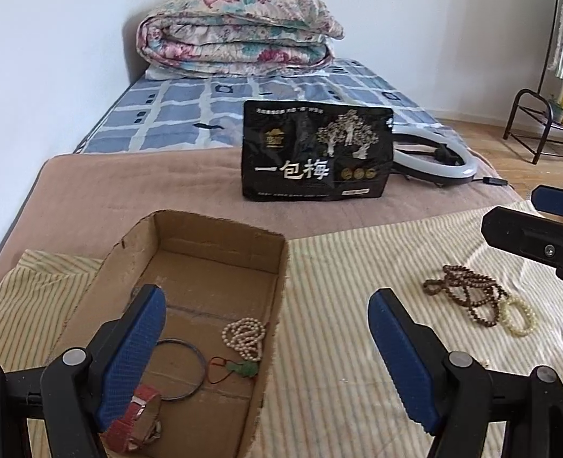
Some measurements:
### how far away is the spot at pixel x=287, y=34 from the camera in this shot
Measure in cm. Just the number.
102.2

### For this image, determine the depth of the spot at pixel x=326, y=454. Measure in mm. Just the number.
236

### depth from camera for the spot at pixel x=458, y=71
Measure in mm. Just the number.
1659

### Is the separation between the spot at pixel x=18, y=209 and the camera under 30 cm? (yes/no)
No

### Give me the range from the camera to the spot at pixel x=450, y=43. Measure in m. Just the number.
1.535

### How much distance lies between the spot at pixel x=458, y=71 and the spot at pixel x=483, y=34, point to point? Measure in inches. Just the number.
12.6

